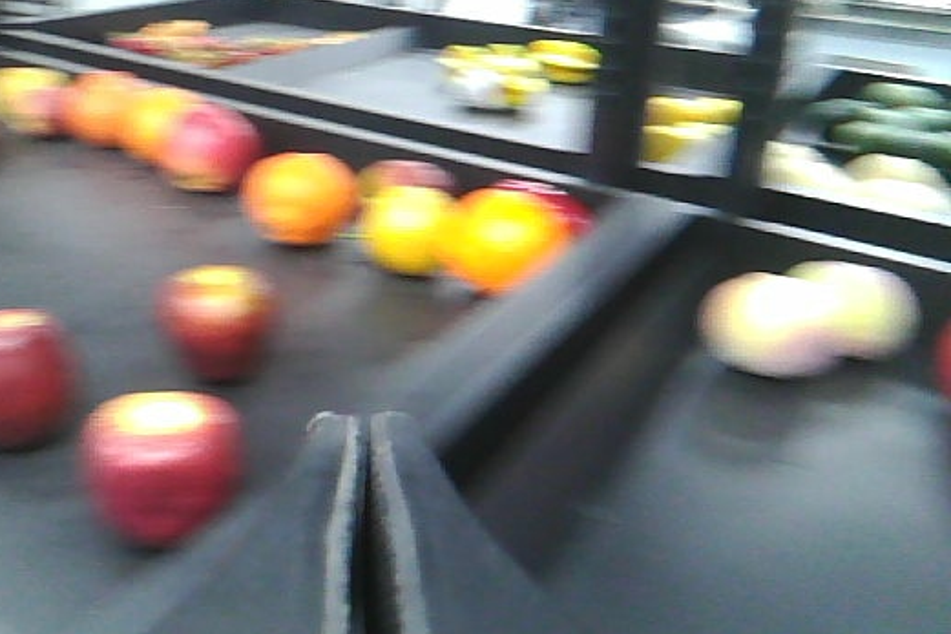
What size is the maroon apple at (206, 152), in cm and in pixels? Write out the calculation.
Real size ~ 10.5 cm
Edge pixels: (179, 187), (237, 114)
Size in pixels = sqrt((237 - 179)**2 + (187 - 114)**2) = 93 px
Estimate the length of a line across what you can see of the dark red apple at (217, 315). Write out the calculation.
Real size ~ 8.1 cm
Edge pixels: (217, 265), (217, 380)
Size in pixels = 380 - 265 = 115 px
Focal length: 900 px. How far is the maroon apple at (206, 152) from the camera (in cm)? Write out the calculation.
Distance = focal length * real size / size in pixels = 900 * 10.5 / 93 = 101.6 cm
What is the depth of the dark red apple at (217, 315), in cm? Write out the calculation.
Distance = focal length * real size / size in pixels = 900 * 8.1 / 115 = 63.4 cm
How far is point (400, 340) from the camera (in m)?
0.730
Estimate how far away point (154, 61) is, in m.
1.326
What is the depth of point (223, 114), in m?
1.013
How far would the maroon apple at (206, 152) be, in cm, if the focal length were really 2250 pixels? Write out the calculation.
Distance = focal length * real size / size in pixels = 2250 * 10.5 / 93 = 254.0 cm
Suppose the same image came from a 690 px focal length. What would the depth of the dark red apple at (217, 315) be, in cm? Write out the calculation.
Distance = focal length * real size / size in pixels = 690 * 8.1 / 115 = 48.6 cm
